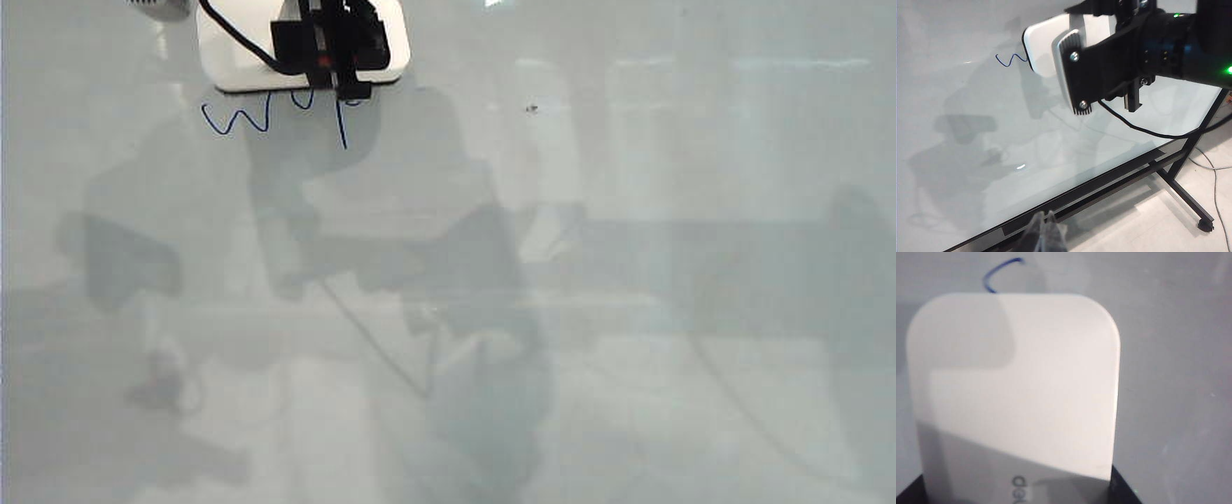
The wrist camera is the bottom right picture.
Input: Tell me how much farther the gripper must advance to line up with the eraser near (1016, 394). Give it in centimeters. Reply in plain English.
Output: For the fingertips to be even with the eraser near (1016, 394), the arm must advance 0.7cm.
